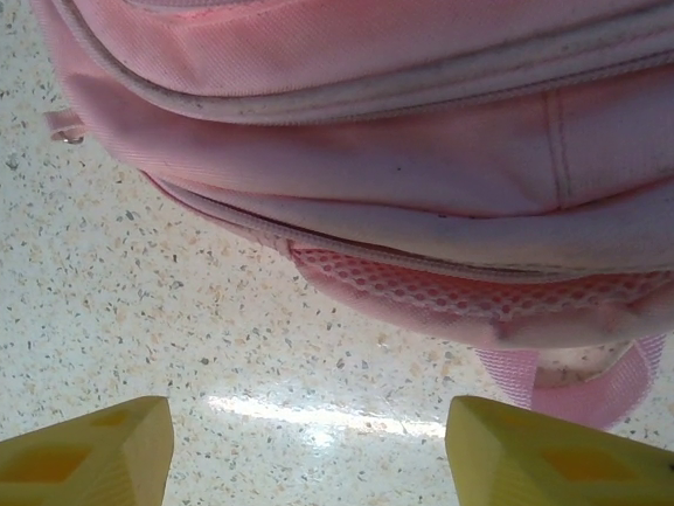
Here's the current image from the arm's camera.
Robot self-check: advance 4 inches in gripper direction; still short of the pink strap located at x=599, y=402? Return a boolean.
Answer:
false
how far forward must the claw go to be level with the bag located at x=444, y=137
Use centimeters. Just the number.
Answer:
4.3
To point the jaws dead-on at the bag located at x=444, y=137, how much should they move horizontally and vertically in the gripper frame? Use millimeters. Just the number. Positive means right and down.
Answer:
(33, -48)
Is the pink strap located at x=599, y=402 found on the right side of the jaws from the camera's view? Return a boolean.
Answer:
true
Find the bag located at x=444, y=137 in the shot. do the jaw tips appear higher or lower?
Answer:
lower
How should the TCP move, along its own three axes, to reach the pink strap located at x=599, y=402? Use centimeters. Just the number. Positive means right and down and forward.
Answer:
(10.3, 4.6, 5.1)
